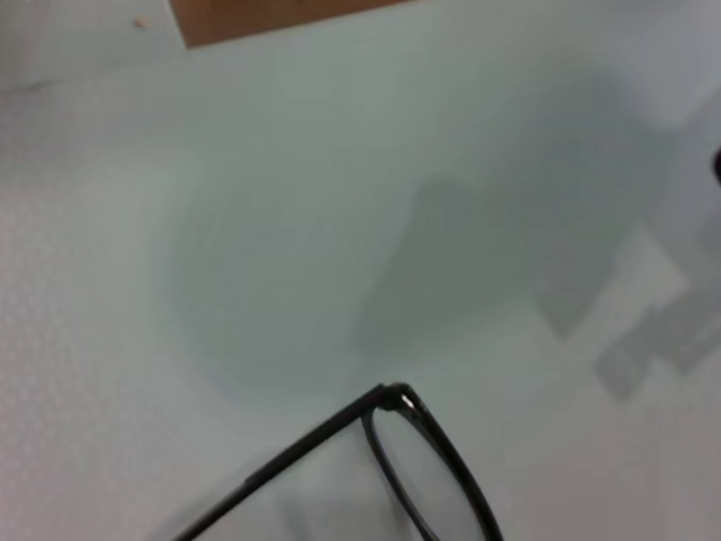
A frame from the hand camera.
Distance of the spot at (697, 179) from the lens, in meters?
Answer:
~0.29 m
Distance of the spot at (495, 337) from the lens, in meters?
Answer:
~0.26 m
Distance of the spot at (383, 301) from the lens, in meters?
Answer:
~0.25 m
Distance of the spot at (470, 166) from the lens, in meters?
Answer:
~0.26 m
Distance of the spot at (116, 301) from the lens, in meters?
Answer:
~0.22 m
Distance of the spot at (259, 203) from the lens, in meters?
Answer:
~0.24 m
